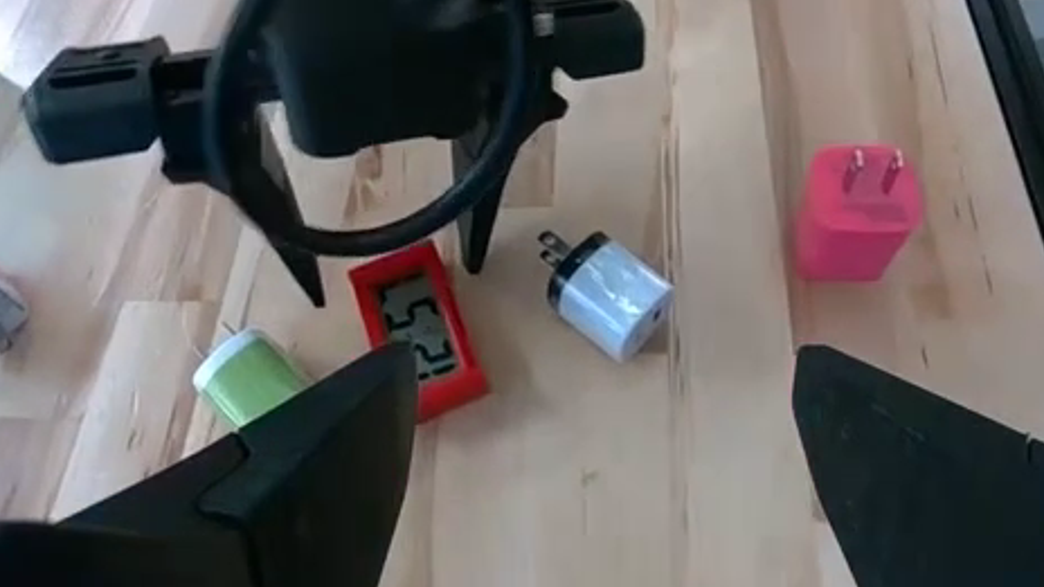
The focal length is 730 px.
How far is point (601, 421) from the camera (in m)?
0.256
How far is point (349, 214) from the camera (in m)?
0.309
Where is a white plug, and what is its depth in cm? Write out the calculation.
Location: (608, 293)
Edges: (567, 322), (626, 248)
Size in the image = √((626 - 567)² + (322 - 248)²) = 95 px
Real size ≈ 3.3 cm
Distance from the camera = focal length · real size / size in the image = 730 · 3.3 / 95 = 25.4 cm
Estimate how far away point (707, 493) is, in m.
0.241
